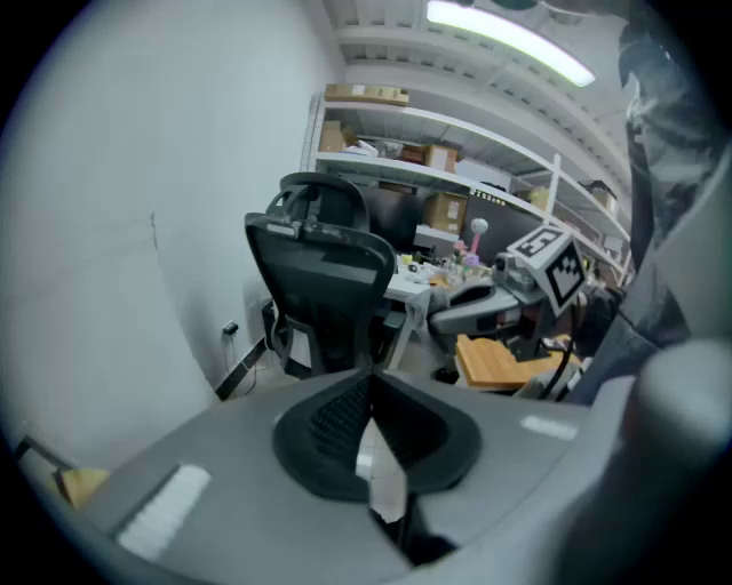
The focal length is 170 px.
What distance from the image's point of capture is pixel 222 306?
2.101 feet

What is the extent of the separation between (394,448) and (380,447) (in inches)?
44.09

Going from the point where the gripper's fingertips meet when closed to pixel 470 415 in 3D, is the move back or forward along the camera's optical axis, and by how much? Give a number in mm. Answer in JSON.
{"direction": "back", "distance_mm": 56}

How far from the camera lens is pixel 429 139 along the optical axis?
1396 mm

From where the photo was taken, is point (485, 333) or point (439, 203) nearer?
point (485, 333)

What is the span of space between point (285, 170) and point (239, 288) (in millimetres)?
645

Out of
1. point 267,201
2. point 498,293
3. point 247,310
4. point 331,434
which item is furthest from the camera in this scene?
point 247,310

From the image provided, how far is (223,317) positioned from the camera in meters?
0.660

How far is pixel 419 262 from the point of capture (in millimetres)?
950

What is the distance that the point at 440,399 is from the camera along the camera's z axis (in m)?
0.069

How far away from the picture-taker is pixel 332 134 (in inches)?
40.06

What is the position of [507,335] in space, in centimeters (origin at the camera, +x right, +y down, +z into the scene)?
(15.7, 5.1, 16.2)

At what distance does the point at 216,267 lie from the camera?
22.03 inches

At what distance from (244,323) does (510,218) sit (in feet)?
7.022

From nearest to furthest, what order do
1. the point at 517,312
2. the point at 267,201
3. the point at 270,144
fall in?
the point at 517,312 < the point at 270,144 < the point at 267,201

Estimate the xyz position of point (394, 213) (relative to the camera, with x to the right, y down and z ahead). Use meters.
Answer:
(0.172, -0.531, 1.115)

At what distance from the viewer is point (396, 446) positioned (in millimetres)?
81

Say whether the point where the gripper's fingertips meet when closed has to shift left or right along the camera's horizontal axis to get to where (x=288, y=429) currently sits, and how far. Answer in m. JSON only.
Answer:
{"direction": "left", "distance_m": 0.036}

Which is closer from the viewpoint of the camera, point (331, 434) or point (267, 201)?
point (331, 434)

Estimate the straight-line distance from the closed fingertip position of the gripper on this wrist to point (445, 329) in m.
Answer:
0.103

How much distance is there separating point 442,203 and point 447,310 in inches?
60.81

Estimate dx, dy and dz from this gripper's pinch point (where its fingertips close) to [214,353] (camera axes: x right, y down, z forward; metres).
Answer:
(-0.743, 0.248, 0.523)

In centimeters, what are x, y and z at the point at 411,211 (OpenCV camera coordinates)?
(28.8, -53.6, 109.7)

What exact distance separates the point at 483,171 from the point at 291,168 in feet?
7.046

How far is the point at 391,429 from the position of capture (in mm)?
85

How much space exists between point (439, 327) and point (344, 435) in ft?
0.469

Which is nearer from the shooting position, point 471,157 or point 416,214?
point 416,214
